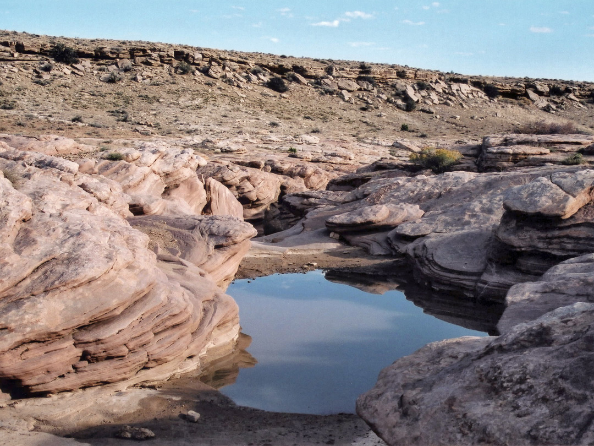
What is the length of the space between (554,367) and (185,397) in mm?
4716

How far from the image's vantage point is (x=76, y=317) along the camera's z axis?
6.80 meters

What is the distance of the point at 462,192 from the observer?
1733 centimetres

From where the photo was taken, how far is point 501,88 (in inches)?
2272

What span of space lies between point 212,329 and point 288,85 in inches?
1809

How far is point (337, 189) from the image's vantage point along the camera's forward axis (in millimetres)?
23281

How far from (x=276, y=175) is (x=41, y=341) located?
57.9 feet

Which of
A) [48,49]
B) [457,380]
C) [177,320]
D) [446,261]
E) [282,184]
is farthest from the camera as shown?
[48,49]

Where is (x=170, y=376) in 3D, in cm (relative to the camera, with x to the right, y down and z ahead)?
(-181, 219, 794)

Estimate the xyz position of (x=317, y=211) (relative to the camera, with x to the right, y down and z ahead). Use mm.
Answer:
(704, -395, 19453)

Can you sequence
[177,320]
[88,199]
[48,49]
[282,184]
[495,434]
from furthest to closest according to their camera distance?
[48,49]
[282,184]
[88,199]
[177,320]
[495,434]

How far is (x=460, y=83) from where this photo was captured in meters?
58.4

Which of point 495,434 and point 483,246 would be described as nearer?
point 495,434

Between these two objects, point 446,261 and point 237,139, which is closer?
point 446,261

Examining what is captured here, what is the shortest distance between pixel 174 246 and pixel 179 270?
1472 millimetres

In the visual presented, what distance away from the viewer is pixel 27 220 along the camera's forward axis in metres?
7.70

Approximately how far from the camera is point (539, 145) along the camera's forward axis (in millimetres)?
22578

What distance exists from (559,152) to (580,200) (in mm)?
11638

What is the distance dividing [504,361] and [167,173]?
13846 millimetres

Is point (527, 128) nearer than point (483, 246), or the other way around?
point (483, 246)

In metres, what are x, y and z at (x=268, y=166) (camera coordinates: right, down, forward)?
(-1.28, -2.50, 24.61)

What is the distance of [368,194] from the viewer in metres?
19.6

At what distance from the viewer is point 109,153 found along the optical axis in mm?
16219
